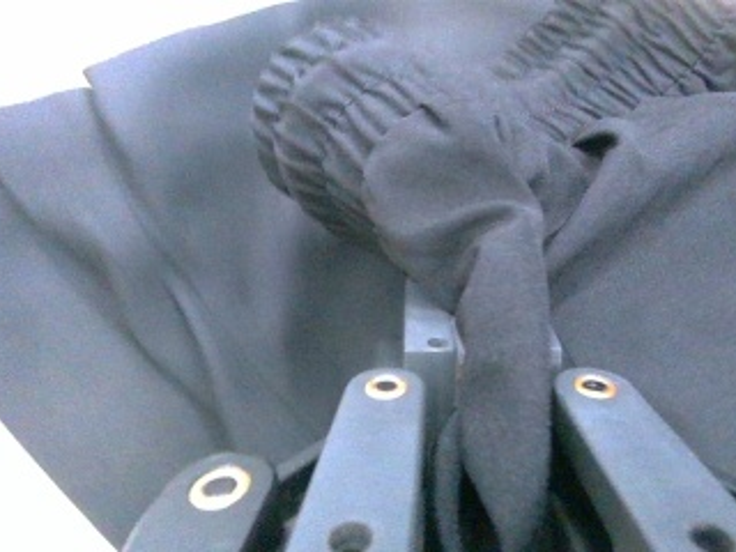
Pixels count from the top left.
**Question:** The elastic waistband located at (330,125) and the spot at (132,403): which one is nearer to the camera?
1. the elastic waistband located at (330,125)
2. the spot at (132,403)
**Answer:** 1

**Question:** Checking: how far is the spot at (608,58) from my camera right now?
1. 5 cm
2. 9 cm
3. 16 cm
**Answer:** 3

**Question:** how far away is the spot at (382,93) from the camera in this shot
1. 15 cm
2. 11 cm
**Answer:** 2

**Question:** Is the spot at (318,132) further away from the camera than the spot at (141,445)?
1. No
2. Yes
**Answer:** 1

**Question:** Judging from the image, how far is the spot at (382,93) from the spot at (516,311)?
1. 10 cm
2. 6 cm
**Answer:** 2

